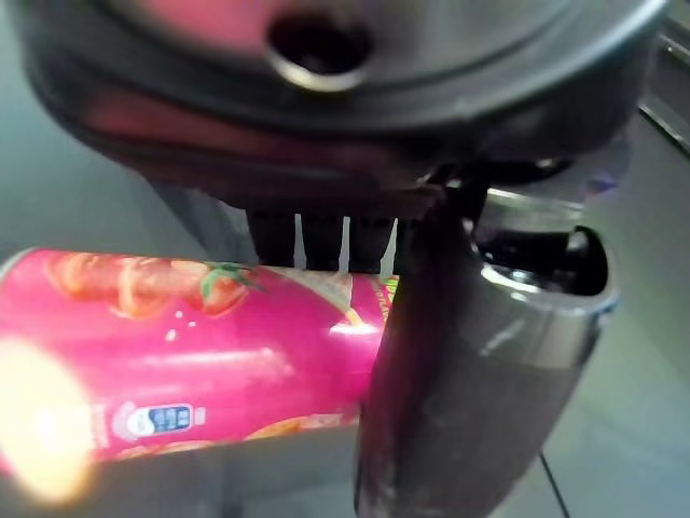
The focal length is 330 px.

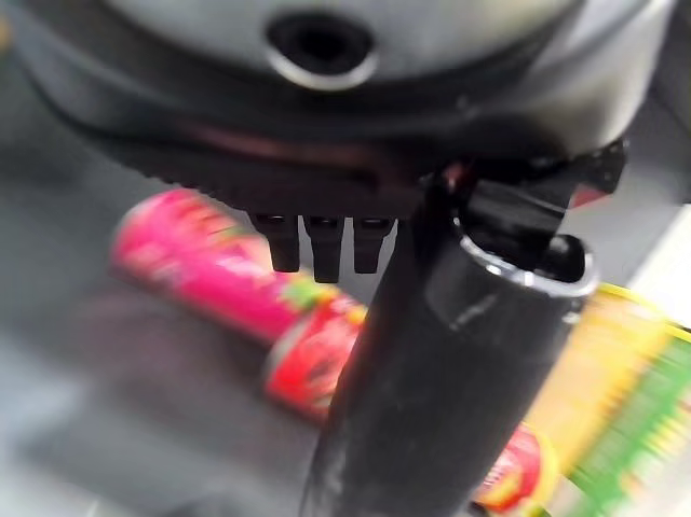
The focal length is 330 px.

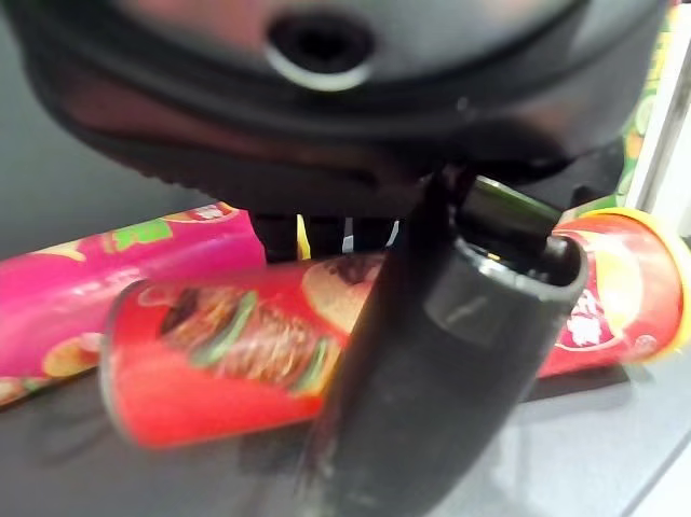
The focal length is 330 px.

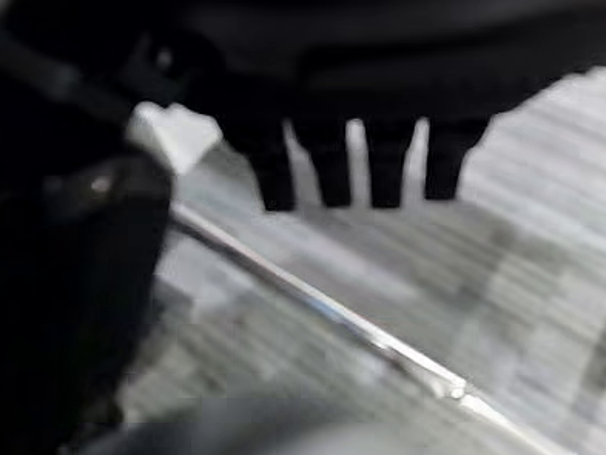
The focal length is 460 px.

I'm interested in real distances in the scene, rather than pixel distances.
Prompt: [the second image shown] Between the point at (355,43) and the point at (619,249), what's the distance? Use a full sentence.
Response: The distance of the point at (355,43) from the point at (619,249) is about 43.2cm.

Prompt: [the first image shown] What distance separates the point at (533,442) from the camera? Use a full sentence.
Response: The estimated depth of the point at (533,442) from the camera is 6.8cm.

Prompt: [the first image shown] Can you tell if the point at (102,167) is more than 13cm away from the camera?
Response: Yes

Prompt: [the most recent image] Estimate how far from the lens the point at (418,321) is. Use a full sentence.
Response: The photo places the point at (418,321) at a depth of 61.8cm.

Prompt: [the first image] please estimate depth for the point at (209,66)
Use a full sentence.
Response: Seen from the camera, the point at (209,66) lies at a depth of 4.5cm.

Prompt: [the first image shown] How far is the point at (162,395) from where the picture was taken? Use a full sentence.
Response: The depth at the point at (162,395) is 9.4cm.

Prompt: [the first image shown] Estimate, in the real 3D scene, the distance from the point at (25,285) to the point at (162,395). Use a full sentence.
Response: The point at (162,395) lies at a distance from the point at (25,285) of about 4.8cm.

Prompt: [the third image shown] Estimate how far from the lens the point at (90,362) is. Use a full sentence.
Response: By my estimate, the point at (90,362) is 15.8cm from the camera.

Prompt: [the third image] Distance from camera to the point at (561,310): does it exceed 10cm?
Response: No

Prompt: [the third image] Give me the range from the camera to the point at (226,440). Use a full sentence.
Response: The point at (226,440) has a depth from the camera of 13.4cm.

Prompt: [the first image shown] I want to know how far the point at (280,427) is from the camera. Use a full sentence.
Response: The depth at the point at (280,427) is 10.6cm.

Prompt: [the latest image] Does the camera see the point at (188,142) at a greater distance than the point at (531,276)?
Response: Yes

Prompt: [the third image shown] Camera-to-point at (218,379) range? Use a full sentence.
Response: From where the picture was taken, the point at (218,379) is about 9.5cm away.

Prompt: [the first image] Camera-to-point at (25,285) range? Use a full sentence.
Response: From where the picture was taken, the point at (25,285) is about 8.9cm away.

